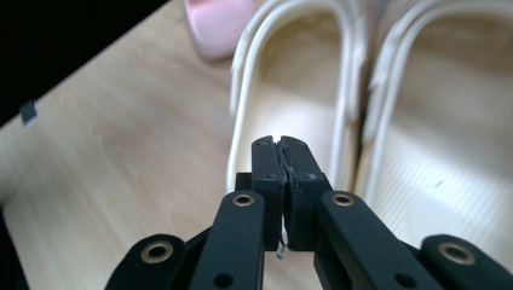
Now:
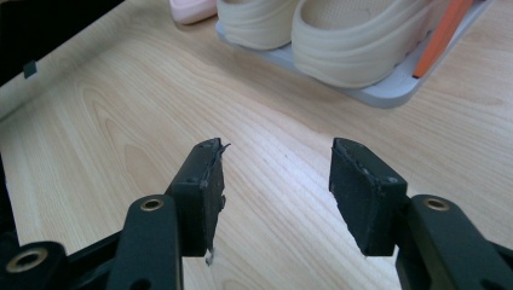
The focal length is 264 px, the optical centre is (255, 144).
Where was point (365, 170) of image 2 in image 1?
on the gripper
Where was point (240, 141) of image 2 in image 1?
hidden
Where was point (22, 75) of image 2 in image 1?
[19, 120]
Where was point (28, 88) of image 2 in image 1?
[30, 137]
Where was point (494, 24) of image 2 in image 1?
out of view
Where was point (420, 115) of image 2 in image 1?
out of view
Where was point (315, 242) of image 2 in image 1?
out of view
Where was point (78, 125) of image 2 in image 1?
[102, 184]
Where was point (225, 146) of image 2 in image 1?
hidden
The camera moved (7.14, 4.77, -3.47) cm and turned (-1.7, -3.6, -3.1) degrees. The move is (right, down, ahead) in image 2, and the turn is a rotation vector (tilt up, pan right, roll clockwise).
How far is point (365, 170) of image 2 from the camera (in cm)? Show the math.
In image 1: it moves with the camera, so can't triangulate
Depth by eye ~ 7.7 cm
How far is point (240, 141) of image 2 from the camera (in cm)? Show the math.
In image 1: hidden, so can't triangulate
Depth by eye ~ 23.3 cm
